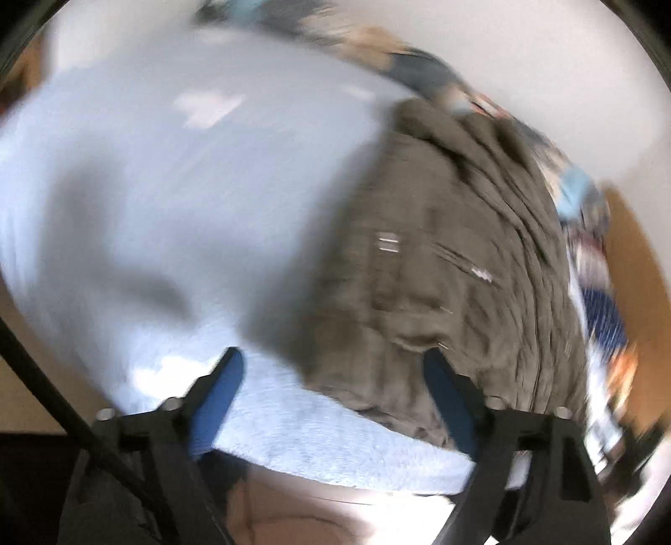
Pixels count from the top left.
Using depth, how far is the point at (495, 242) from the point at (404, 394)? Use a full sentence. Between the point at (495, 242) and the point at (404, 394), the distance is 23 centimetres.
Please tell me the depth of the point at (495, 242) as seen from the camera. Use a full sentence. The point at (495, 242) has a depth from the camera of 27 centimetres.
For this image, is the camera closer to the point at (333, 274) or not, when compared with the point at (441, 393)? nope
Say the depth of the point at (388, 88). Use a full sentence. The distance from the camera to the point at (388, 88) is 50 centimetres.
